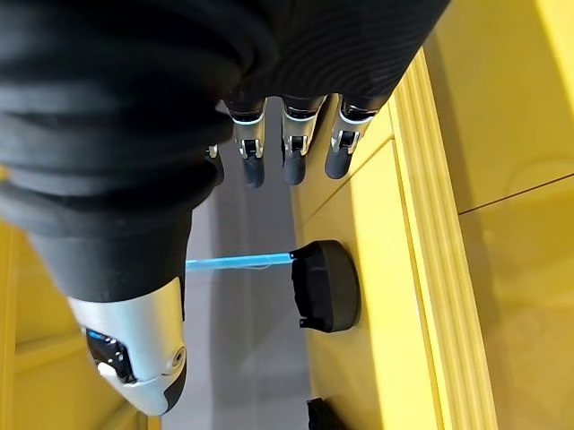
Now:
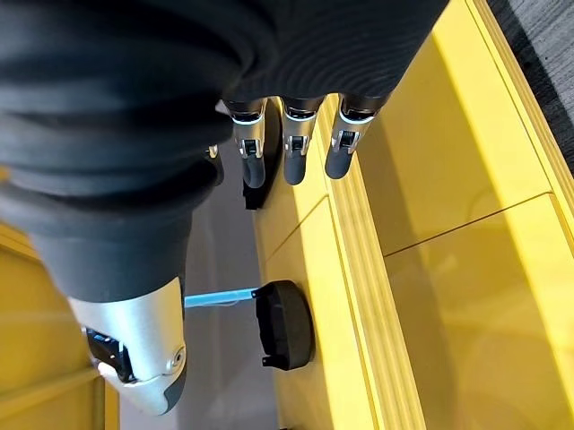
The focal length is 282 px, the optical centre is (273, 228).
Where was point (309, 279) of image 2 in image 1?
[359, 240]
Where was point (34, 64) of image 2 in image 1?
on the gripper
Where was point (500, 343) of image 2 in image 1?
[564, 319]
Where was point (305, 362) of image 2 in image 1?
[348, 326]
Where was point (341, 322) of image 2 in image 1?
[398, 287]
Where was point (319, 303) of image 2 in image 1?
[370, 265]
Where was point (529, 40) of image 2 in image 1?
out of view
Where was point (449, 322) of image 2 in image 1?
[503, 294]
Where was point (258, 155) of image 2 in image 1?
on the gripper
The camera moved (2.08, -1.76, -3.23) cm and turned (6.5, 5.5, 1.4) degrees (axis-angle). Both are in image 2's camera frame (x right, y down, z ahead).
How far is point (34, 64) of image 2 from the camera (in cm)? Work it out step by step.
Match in image 1: it moves with the camera, so can't triangulate
Estimated depth: about 3.9 cm
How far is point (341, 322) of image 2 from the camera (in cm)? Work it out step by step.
Match in image 1: (398, 287)
Lens distortion: small
Corrected for the turn = (398, 287) rotated by (-6.5, -5.5, -1.4) degrees = (372, 316)
Disparity in x = 372 - 341 = 31 px
Pixels from centre = 372 - 273 = 99 px
Depth = (focal length * move right - pixels from centre * move ahead) / disparity = (282 * 2.08 - 99 * (-3.23)) / 31 = (586.56 - (-319.77)) / 31 = 906.33 / 31 = 29.2 cm
